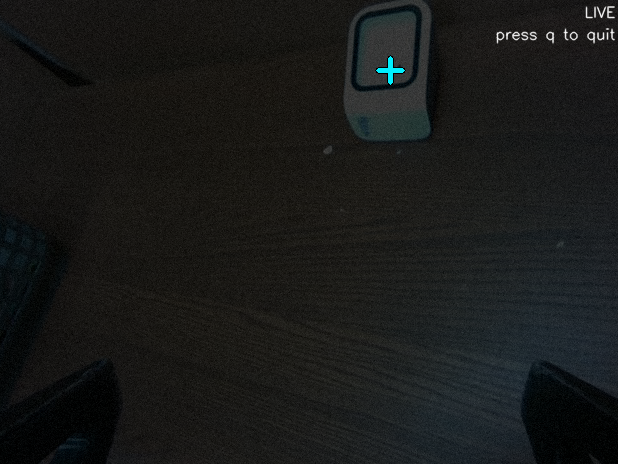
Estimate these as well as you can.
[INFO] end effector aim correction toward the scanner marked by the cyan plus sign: 70 millimeters right, 43 millimeters up
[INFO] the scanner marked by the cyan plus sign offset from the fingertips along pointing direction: 381 millimeters
